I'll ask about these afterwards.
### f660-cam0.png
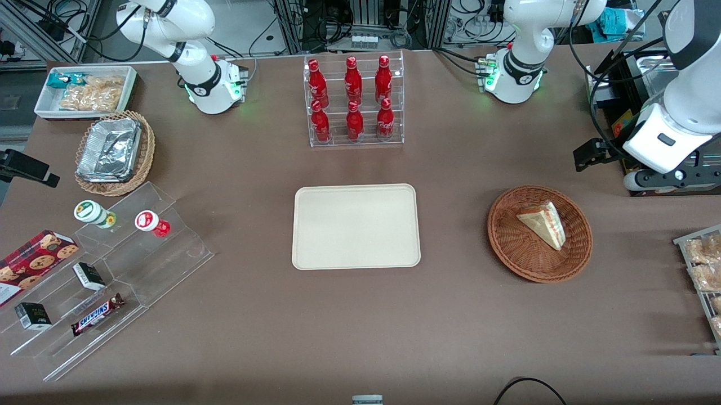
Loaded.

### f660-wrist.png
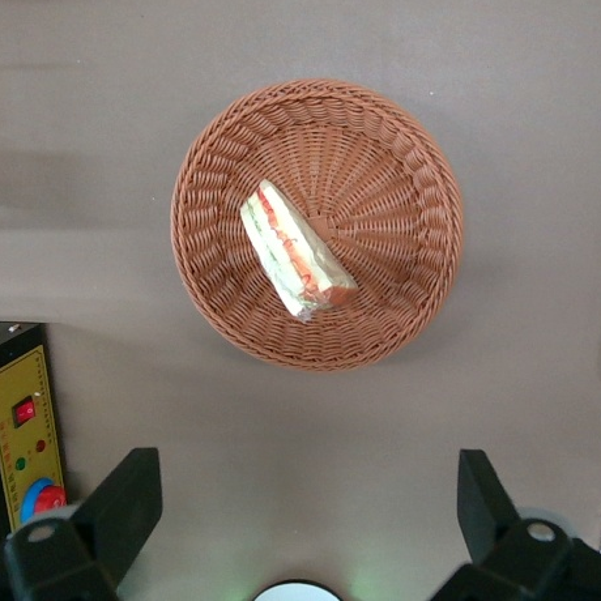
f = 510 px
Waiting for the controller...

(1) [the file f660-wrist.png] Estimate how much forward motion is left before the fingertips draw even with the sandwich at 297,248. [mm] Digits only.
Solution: 311
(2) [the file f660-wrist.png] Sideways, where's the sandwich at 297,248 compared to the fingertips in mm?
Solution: 35 to the left
